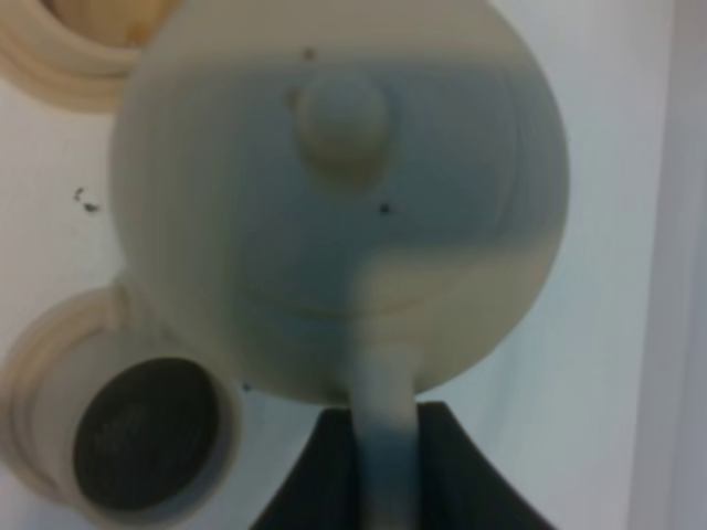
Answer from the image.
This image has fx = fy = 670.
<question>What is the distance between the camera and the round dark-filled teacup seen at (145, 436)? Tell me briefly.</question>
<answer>The camera is 20.2 cm from the round dark-filled teacup seen at (145, 436).</answer>
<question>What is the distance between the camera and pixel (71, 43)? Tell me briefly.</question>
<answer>The camera is 19.8 cm from pixel (71, 43).</answer>
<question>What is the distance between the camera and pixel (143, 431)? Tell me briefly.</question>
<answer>The camera is 20.1 cm from pixel (143, 431).</answer>
